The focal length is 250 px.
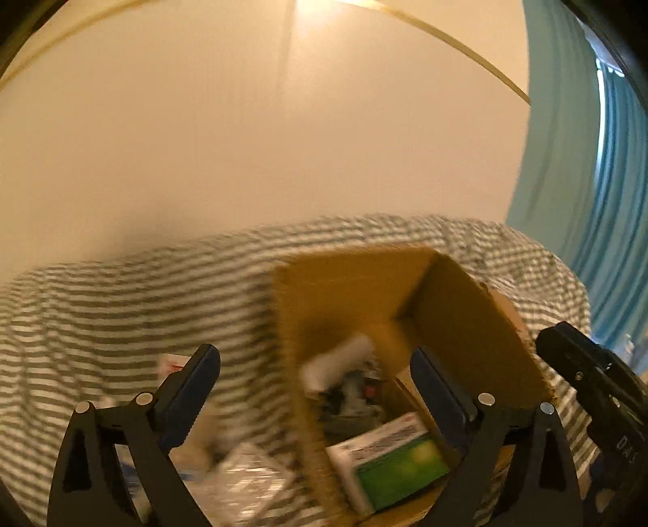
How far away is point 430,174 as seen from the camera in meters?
0.511

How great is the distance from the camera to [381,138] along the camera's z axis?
0.428 meters

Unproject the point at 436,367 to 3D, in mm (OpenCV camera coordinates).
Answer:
(49, 37, 88)

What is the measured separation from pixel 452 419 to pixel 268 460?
244 mm

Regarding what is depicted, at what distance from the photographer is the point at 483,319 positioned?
0.234 m

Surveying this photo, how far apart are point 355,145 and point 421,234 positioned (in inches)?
8.69

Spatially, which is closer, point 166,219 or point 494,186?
point 166,219

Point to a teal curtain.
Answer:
(587,202)

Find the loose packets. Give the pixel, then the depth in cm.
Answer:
(243, 470), 20.6 cm

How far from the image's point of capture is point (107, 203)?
313mm

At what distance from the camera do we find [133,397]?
0.256 metres

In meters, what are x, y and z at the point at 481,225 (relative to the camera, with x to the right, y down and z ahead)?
(0.408, -0.126, 0.503)

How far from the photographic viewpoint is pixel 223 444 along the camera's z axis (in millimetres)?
231

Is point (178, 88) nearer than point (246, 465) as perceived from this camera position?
No

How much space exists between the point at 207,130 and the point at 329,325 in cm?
36.3

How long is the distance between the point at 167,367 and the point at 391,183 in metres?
0.542

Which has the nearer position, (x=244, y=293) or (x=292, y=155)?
(x=244, y=293)

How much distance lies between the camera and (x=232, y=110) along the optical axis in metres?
0.318

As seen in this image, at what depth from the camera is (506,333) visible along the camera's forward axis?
201mm
